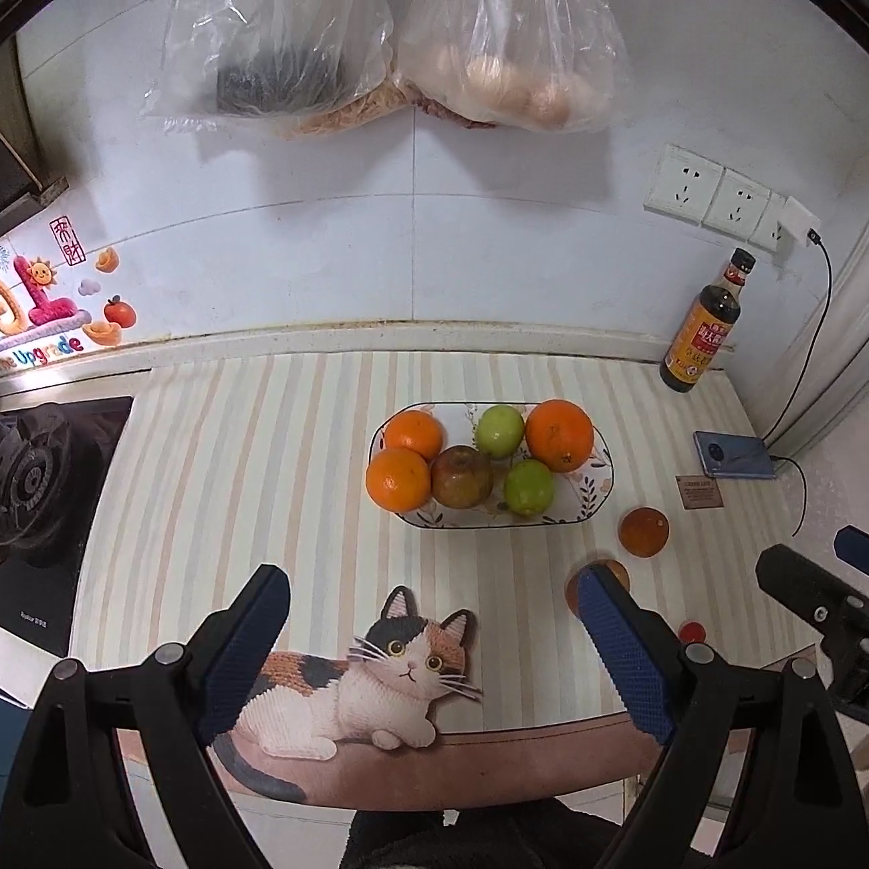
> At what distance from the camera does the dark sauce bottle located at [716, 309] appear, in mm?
The dark sauce bottle located at [716, 309] sits about 420 millimeters away.
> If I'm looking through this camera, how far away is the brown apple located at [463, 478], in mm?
Estimated at 392 millimeters.
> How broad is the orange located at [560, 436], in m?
0.079 meters or so.
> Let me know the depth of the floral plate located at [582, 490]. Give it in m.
It's 0.446 meters away.
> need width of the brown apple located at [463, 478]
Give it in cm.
About 6.1 centimeters.
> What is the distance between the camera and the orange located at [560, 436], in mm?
The orange located at [560, 436] sits about 406 millimeters away.
